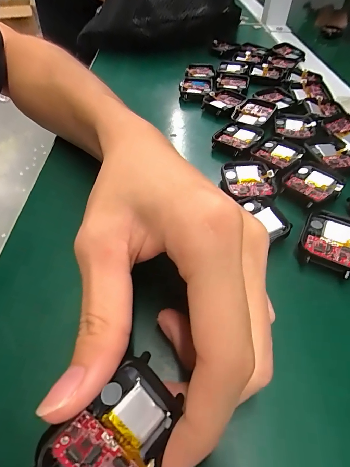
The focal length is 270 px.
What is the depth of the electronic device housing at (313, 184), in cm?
20.5
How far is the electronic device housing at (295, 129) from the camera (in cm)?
26.0
